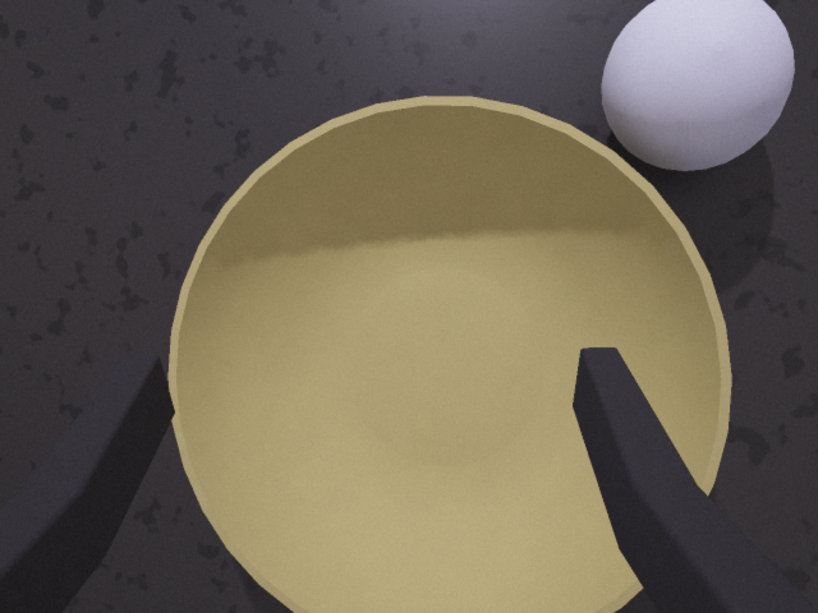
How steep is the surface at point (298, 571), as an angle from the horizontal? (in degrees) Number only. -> 60
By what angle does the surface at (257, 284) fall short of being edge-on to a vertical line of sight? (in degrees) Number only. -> 45
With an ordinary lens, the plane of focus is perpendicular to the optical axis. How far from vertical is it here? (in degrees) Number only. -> 80
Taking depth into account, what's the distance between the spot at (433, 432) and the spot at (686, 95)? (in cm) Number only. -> 14.4
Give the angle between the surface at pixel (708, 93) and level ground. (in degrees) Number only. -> 24
